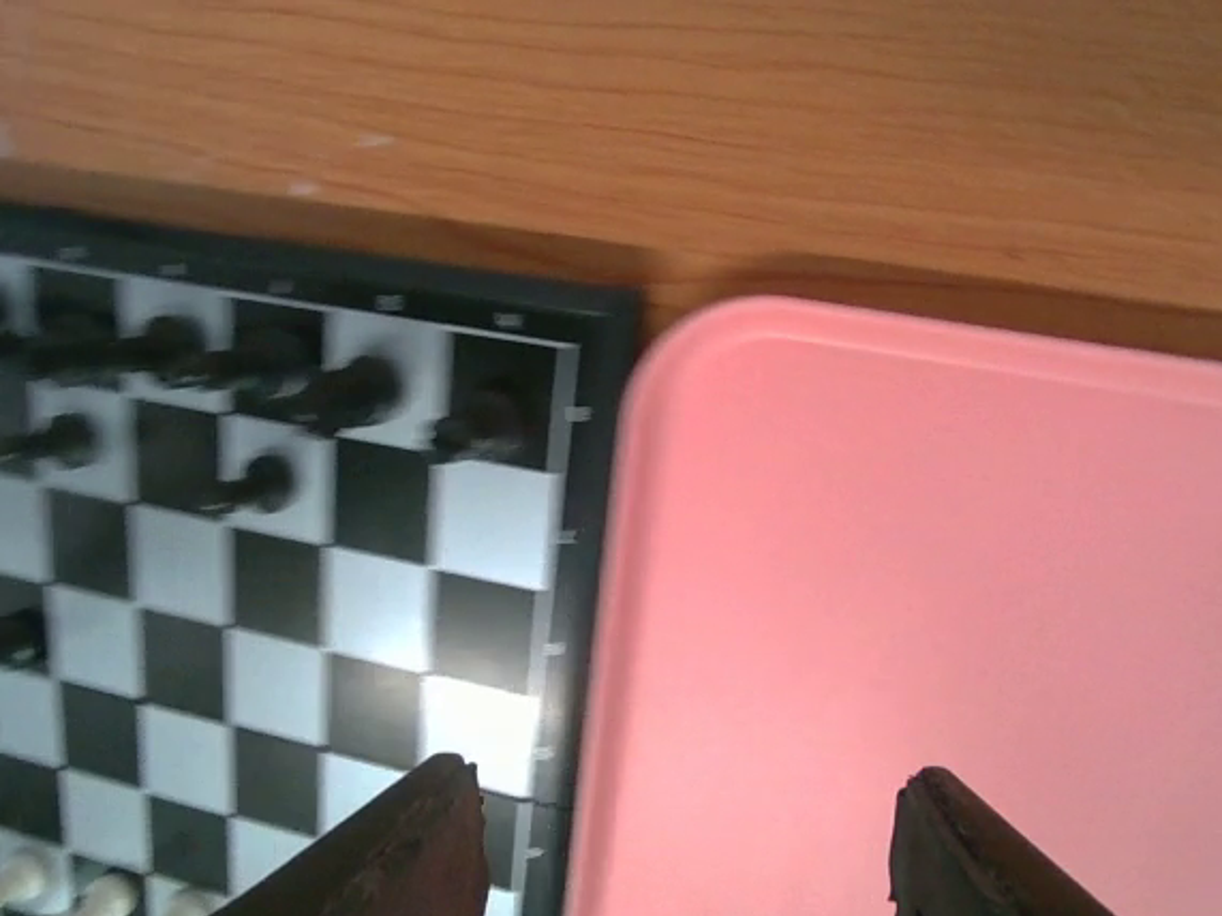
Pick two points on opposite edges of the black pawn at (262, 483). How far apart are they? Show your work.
Real size: about 1.9 cm
Edges: (216, 486), (295, 482)
Apparent size = sqrt((295 - 216)^2 + (486 - 482)^2) = 79 px
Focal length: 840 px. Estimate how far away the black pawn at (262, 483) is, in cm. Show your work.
Distance = focal length * real size / apparent size = 840 * 1.9 / 79 = 20.2 cm
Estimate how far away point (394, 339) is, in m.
0.21
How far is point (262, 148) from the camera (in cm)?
22.4
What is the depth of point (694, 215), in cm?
20.5
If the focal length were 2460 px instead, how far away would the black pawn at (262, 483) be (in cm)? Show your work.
Distance = focal length * real size / apparent size = 2460 * 1.9 / 79 = 59.2 cm
